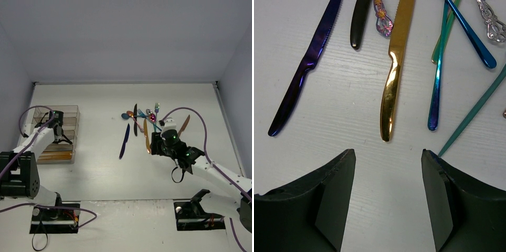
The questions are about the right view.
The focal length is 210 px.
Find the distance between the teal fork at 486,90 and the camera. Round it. 22cm.
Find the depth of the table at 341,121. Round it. 25cm.
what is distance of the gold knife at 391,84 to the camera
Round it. 24cm.
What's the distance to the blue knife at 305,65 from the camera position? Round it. 26cm.
